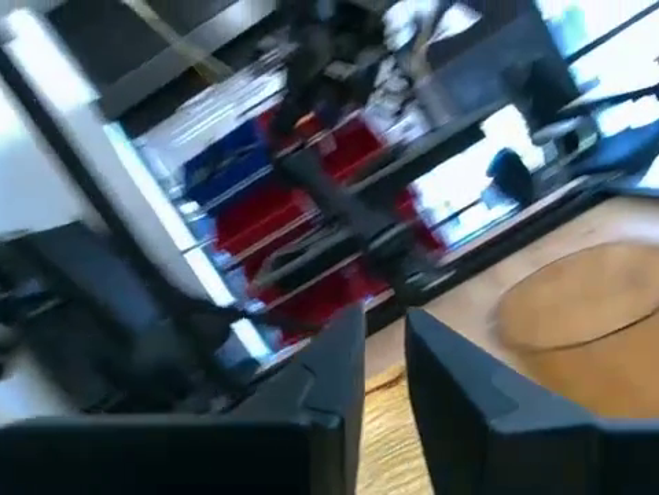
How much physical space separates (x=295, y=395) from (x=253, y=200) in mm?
2434

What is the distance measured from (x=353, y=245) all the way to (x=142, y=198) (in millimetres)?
2436

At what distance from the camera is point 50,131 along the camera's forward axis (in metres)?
0.644

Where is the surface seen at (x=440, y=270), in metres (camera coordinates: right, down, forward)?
(0.198, 0.040, 0.790)

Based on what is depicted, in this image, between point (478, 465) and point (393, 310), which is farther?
point (393, 310)

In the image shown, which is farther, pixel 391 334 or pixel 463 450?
pixel 391 334

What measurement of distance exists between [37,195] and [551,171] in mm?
2671

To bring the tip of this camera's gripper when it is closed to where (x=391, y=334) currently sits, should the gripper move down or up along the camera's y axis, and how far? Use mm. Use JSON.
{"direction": "down", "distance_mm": 121}

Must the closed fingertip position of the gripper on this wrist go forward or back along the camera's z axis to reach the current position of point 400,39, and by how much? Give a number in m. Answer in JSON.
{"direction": "forward", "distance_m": 0.404}

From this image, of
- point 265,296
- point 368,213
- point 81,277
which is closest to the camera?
point 368,213

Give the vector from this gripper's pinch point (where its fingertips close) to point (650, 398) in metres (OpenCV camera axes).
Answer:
(0.115, 0.041, 0.064)

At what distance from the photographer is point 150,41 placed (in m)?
2.681

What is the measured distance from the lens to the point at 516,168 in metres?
3.103

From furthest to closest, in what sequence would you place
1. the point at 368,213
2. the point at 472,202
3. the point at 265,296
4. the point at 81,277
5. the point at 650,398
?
the point at 472,202, the point at 81,277, the point at 265,296, the point at 368,213, the point at 650,398

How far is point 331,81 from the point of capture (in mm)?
492

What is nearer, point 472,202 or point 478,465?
point 478,465

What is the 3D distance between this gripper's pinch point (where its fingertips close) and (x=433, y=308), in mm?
629

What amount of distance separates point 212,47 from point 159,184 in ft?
3.000

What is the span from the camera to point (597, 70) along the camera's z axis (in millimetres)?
3048

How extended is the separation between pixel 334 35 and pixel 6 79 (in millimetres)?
465

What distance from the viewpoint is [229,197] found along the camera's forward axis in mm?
2437

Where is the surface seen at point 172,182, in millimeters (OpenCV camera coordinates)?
(-1013, -422, 2905)

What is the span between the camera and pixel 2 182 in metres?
2.214

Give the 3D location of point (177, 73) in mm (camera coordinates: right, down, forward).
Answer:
(-916, -1053, 2716)

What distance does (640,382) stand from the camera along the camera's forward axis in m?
0.171

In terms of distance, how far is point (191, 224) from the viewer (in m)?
2.898

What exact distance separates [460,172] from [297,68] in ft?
9.589
